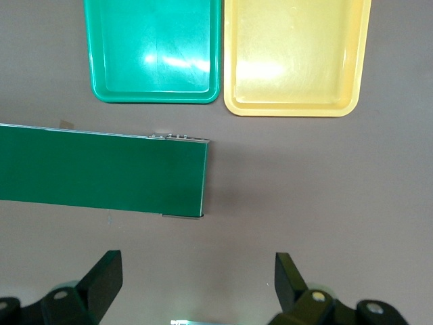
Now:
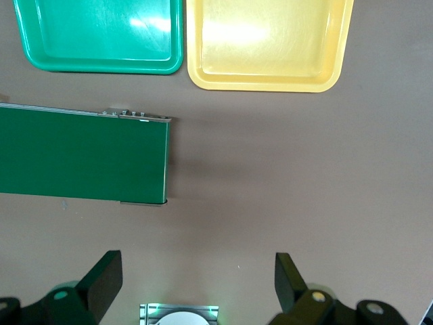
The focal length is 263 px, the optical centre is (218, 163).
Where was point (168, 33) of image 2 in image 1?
[207, 71]
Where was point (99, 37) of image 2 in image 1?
[151, 74]
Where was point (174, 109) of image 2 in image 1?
[210, 133]
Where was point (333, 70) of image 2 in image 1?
[351, 97]
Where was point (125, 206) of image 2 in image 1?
[163, 222]
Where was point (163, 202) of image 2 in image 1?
[200, 215]
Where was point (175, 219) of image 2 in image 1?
[208, 234]
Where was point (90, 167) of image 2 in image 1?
[138, 182]
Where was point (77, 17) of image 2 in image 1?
[134, 59]
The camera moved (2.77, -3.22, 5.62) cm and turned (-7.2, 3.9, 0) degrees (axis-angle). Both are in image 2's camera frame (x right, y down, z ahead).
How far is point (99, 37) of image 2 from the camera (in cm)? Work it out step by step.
Same point in image 1: (151, 74)
Lens distortion: small
Corrected for the turn = (151, 74) rotated by (7.2, -3.9, 0) degrees = (127, 33)
Shift in x = 127 - 99 = 28 px
Pixels from centre = 127 - 218 = -91 px
Depth = (focal length · move right - pixels from centre · move ahead) / shift = (263 · 2.77 - (-91) · 5.62) / 28 = (728.51 - (-511.42)) / 28 = 1239.93 / 28 = 44.3 cm
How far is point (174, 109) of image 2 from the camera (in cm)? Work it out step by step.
Same point in image 1: (210, 133)
Lens distortion: small
Corrected for the turn = (210, 133) rotated by (7.2, -3.9, 0) degrees = (192, 99)
Shift in x = 192 - 174 = 18 px
Pixels from centre = 192 - 218 = -26 px
Depth = (focal length · move right - pixels from centre · move ahead) / shift = (263 · 2.77 - (-26) · 5.62) / 18 = (728.51 - (-146.12)) / 18 = 874.63 / 18 = 48.6 cm
